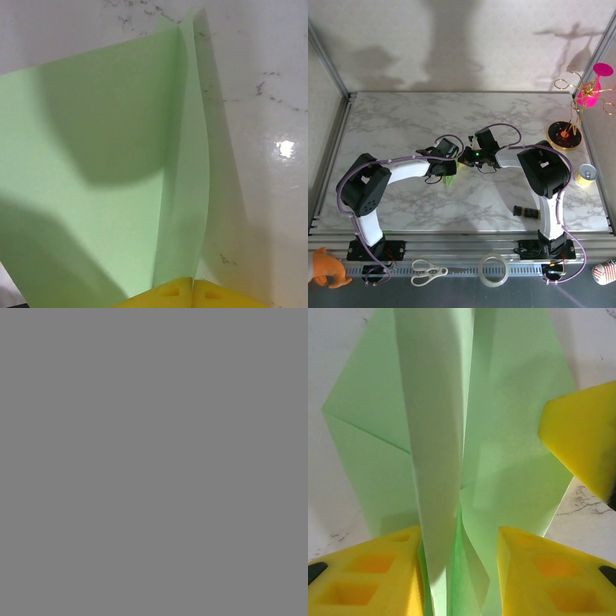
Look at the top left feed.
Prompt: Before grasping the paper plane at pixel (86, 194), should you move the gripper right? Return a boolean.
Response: False

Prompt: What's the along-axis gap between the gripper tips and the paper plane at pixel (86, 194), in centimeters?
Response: 2.0

